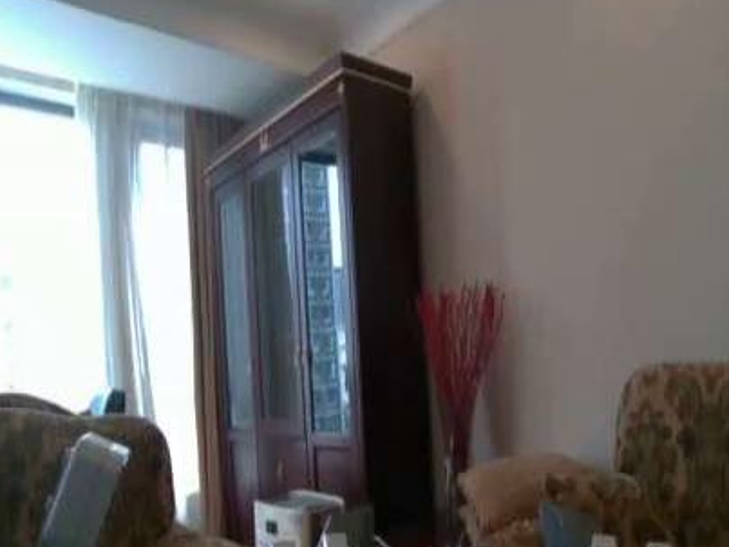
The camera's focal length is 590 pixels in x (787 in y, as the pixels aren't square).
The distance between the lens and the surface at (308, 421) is 300 cm.
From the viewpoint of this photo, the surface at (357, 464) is 265 cm away.
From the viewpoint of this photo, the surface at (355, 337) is 266 cm away.
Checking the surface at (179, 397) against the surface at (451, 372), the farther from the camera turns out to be the surface at (179, 397).
